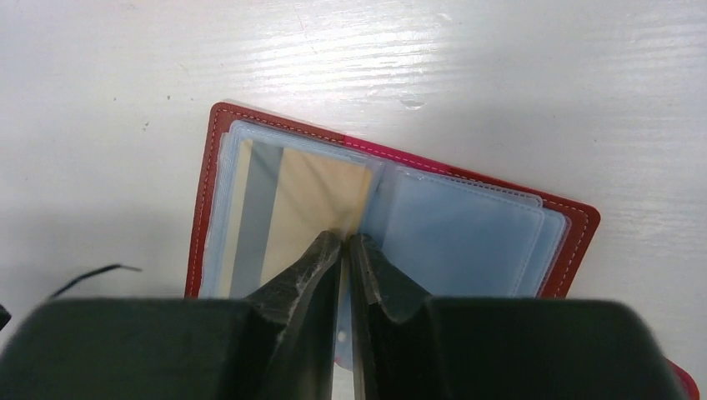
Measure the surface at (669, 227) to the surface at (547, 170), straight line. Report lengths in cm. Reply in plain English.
Around 5.0 cm, point to point.
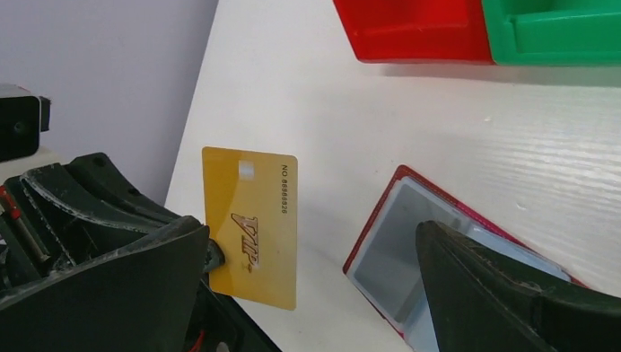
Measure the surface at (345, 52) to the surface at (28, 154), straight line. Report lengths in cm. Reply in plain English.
Around 27.4 cm, point to point.
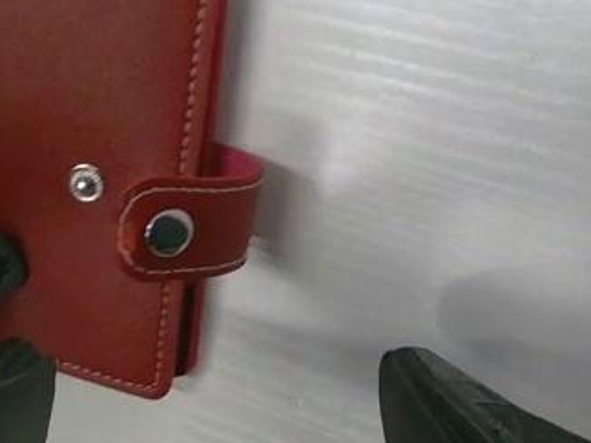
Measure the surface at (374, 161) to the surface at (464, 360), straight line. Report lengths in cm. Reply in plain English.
Around 4.7 cm, point to point.
